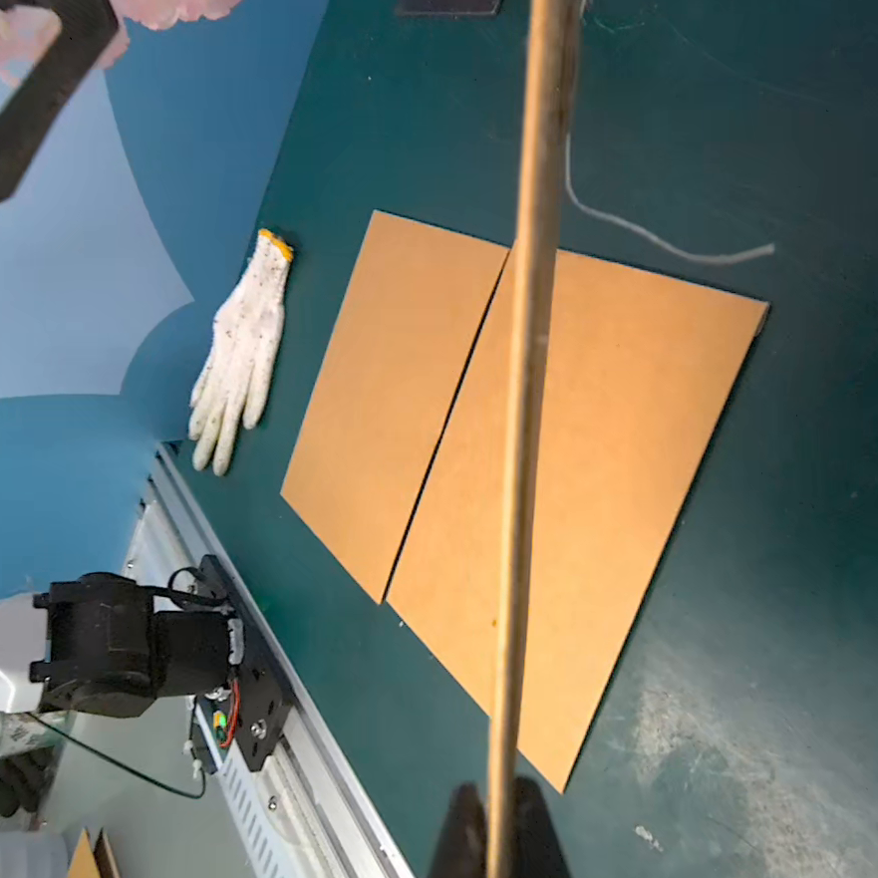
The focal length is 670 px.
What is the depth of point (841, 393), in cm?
26.9
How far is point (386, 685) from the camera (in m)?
0.437
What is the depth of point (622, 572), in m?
0.324
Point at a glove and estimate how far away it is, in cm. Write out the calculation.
Pixel: (231, 387)
Opposite edges: (207, 466), (277, 239)
Apparent size = √((277 - 207)² + (466 - 239)²) = 238 px
Physical size ≈ 22.7 cm
Depth = focal length × physical size / apparent size = 670 × 22.7 / 238 = 63.9 cm
